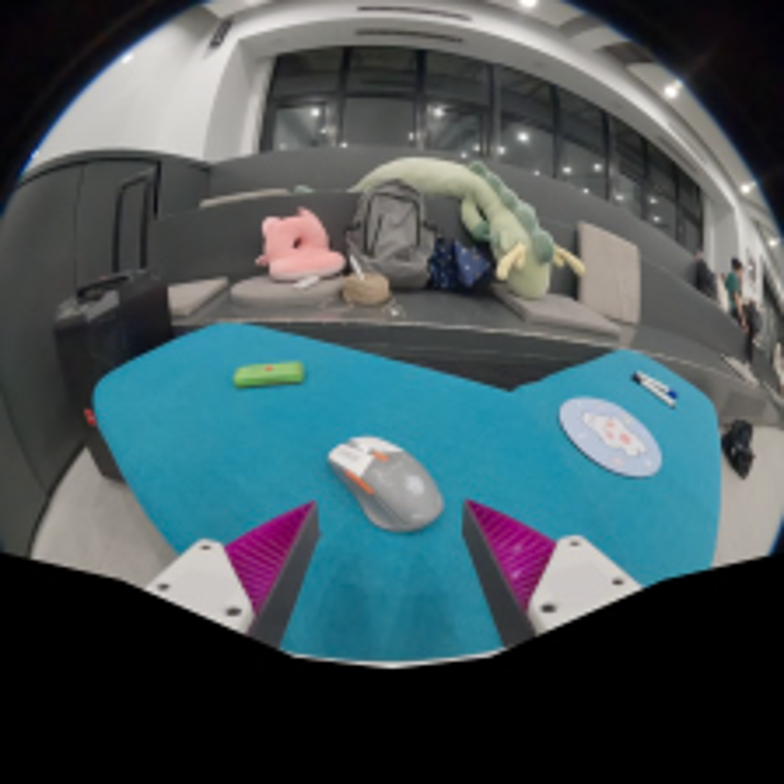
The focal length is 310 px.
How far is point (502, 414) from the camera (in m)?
0.421
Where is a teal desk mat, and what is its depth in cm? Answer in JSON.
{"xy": [211, 439], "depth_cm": 32.7}
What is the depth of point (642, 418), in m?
0.424
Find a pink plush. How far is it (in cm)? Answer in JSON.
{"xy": [299, 239], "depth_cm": 107.2}
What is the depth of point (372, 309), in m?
0.865
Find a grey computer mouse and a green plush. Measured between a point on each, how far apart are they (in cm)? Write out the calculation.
Grey computer mouse: at (386, 481), depth: about 25.7 cm
Green plush: at (491, 218), depth: about 102.1 cm
Gap in the image plane: about 85.1 cm
Depth gap = 102.1 - 25.7 = 76.4 cm
Total distance = sqrt(gap in the image plane^2 + depth gap^2) = sqrt(85.1^2 + 76.4^2) = 114.4 cm
